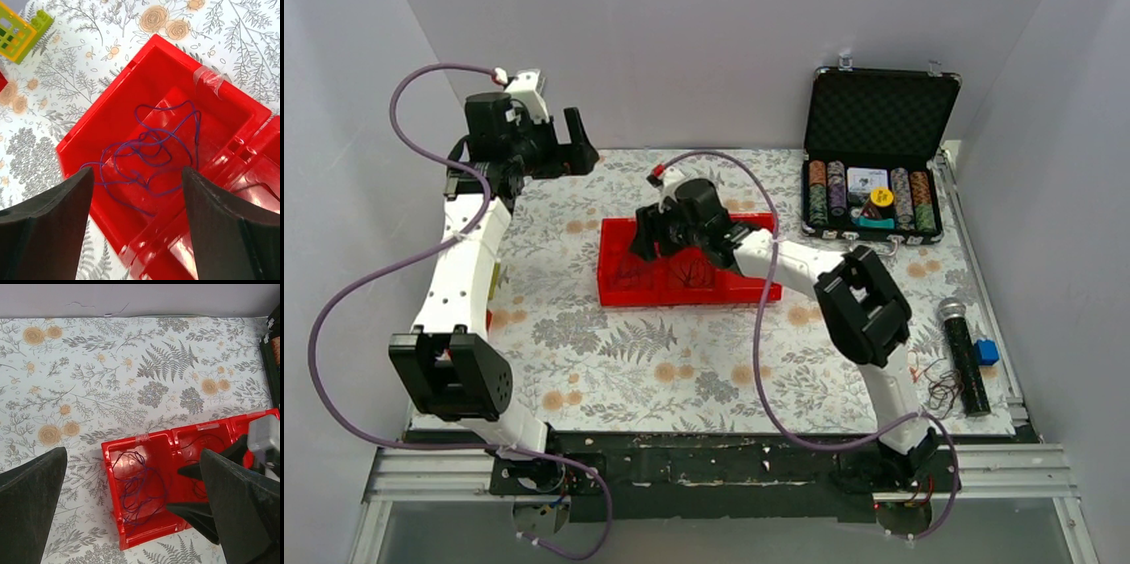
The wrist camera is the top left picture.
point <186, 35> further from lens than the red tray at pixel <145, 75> yes
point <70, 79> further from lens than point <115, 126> yes
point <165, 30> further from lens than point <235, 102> yes
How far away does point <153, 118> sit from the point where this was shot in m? ~0.265 m
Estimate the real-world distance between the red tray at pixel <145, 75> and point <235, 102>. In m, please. ~0.088 m
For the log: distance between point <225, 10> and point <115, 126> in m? ~0.189 m
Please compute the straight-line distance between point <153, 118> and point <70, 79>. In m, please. ~0.150 m
